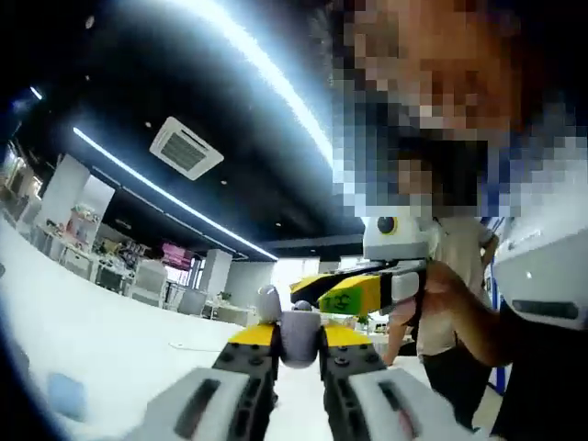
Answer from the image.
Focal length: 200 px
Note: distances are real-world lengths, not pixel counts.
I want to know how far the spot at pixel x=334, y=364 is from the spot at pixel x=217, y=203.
about 12.8ft

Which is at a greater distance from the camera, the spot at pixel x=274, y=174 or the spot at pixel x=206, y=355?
the spot at pixel x=274, y=174

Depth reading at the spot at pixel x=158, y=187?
about 9.8ft

